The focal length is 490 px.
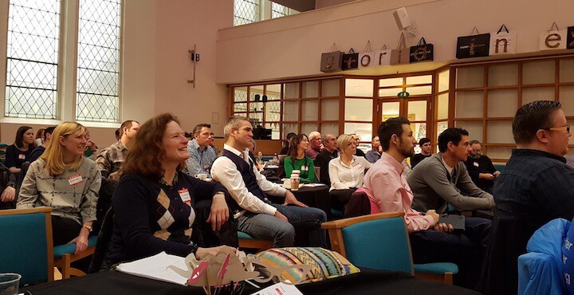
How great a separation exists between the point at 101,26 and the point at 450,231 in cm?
1040

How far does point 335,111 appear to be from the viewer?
10977 millimetres

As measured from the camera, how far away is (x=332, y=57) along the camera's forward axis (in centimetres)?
1045

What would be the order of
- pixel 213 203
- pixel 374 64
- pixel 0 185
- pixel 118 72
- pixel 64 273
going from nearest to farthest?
pixel 213 203 → pixel 64 273 → pixel 0 185 → pixel 374 64 → pixel 118 72

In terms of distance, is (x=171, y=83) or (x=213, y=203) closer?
(x=213, y=203)

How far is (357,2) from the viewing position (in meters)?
10.2

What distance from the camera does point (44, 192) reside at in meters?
3.29

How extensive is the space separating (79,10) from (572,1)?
31.5 ft

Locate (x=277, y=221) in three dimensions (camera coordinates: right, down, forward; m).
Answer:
(-0.07, 0.53, 3.51)

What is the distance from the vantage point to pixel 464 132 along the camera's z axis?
143 inches

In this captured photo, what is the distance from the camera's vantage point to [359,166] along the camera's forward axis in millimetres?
5926

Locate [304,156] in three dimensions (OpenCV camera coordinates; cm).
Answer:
(24, 12, 646)

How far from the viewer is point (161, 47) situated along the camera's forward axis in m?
11.7

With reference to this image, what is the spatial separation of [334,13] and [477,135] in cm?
400

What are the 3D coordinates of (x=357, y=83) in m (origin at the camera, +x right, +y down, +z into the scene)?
(1.58, -1.44, 10.94)

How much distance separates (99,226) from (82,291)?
2420mm

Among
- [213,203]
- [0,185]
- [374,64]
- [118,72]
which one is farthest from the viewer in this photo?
[118,72]

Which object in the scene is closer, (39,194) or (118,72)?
(39,194)

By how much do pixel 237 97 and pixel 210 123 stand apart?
3.27ft

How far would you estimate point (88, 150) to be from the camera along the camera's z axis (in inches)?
281

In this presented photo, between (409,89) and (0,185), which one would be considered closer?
(0,185)

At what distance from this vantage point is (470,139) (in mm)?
9297

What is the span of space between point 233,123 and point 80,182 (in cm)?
119
